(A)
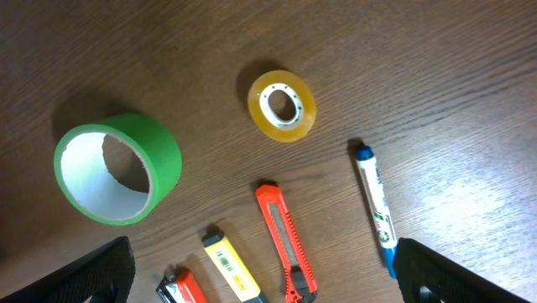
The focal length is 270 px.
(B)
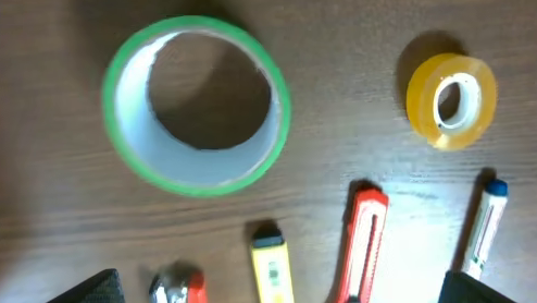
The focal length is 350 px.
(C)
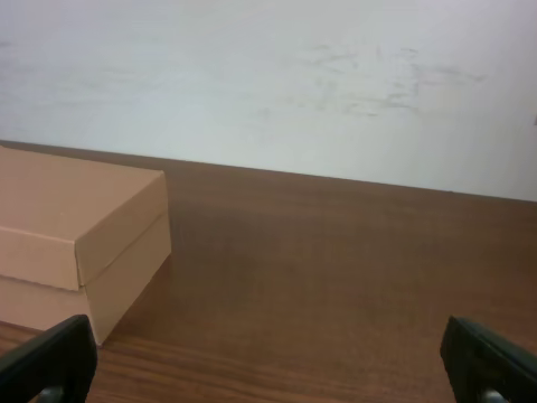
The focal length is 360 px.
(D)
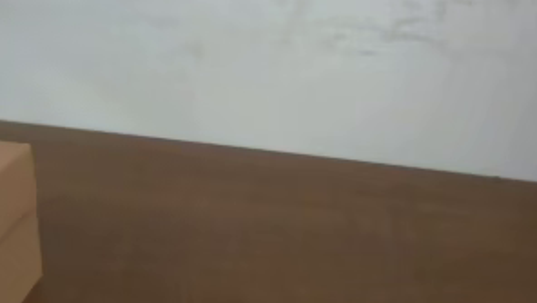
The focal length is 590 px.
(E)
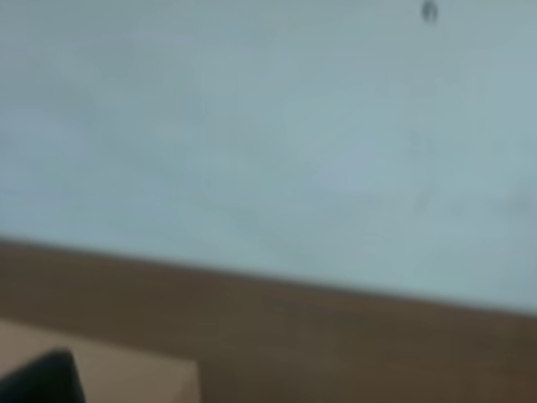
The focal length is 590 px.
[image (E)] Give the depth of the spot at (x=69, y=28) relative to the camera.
Around 65.4 cm
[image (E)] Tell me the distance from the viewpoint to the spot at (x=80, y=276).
Around 72.7 cm
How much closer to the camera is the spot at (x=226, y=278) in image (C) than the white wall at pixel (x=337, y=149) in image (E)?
25.5 cm
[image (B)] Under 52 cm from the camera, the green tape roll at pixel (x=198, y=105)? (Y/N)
Y
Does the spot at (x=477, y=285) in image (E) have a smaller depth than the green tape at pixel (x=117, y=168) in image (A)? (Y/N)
N
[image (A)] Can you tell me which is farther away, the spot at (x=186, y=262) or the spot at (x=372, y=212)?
The spot at (x=186, y=262)
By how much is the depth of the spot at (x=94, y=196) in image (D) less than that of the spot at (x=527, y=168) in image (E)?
8.5 cm
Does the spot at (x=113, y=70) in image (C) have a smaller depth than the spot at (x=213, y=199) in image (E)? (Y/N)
Y
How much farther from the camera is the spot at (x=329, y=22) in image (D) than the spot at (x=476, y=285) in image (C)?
18.4 cm
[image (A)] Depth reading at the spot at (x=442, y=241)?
Around 26.1 cm
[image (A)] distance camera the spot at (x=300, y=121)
Around 22.1 cm
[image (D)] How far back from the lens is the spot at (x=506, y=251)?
Around 50.0 cm
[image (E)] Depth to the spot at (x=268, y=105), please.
Around 63.2 cm
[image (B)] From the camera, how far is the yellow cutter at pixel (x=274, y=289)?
Around 26.0 cm
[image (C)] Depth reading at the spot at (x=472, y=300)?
Around 37.1 cm
